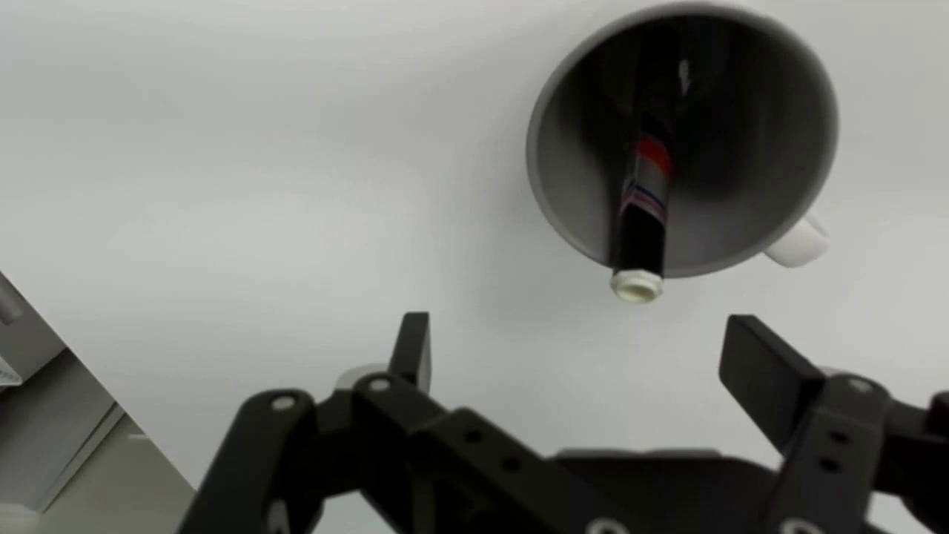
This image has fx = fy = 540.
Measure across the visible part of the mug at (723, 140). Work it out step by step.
True span ≈ 9.2 cm
Opposite edges: (527, 140), (835, 140)
Span in the image = 835 − 527 = 308 px
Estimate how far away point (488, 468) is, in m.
0.084
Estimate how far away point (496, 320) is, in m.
0.385
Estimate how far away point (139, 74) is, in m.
0.337
